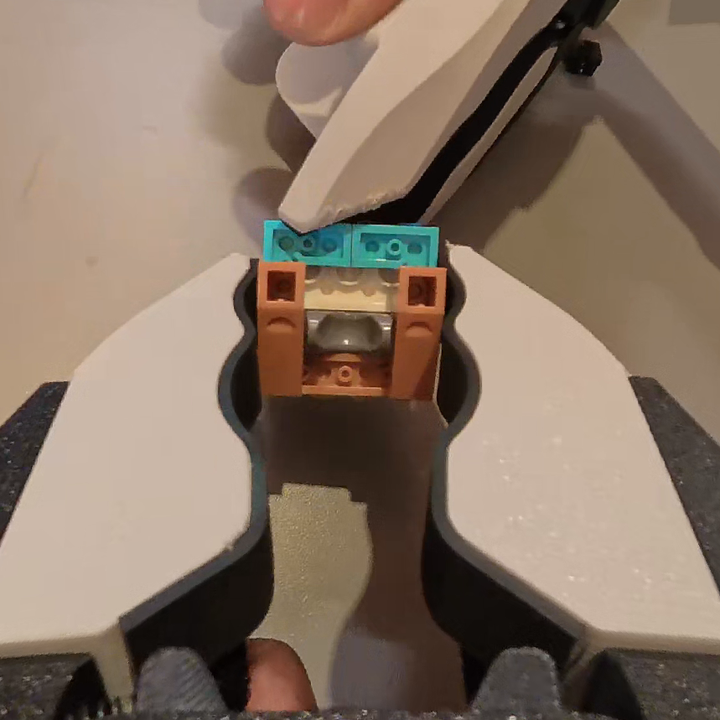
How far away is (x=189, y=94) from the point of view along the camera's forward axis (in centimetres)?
19.2

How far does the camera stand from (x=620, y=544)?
72 millimetres

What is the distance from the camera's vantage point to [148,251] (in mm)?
173

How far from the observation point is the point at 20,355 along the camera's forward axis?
0.516ft

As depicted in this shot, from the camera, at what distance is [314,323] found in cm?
12.5

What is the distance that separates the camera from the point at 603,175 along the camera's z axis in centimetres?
21.8

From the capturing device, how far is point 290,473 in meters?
0.163

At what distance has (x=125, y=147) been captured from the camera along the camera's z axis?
0.181 meters

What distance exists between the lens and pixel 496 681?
6.1cm
